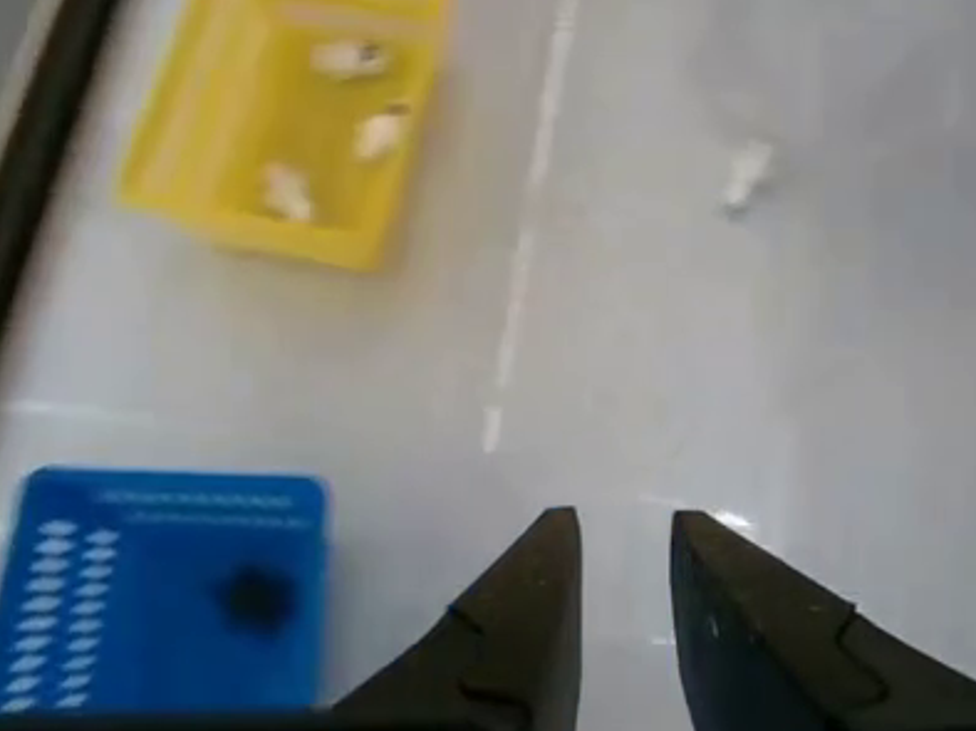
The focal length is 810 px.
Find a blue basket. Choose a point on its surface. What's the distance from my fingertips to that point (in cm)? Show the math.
Where the fingertips would meet: at (628, 544), depth ≈ 11.0 cm
Blue basket: at (159, 615), depth ≈ 32.8 cm
Forward = object depth - fingertip depth = 32.8 - 11.0 = 21.8 cm
Right of the fingertips ≈ -17.2 cm
Down from the fingertips ≈ 6.8 cm
Straight-line distance = √(forward² + right² + down²) = √(21.8² + (-17.2)² + 6.8²) = 28.6 cm
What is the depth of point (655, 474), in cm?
34.9
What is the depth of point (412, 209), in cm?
38.6
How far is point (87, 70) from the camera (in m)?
0.408
